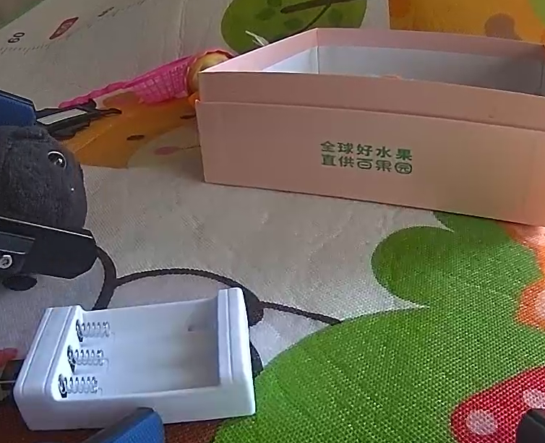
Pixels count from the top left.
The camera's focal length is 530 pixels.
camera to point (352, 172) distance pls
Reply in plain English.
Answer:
Roughly 28.3 cm.
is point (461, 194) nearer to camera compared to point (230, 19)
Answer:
yes
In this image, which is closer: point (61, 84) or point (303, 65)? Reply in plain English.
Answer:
point (303, 65)
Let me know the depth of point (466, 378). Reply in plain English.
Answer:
Approximately 16.5 cm.
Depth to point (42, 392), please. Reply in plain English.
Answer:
Around 14.8 cm.
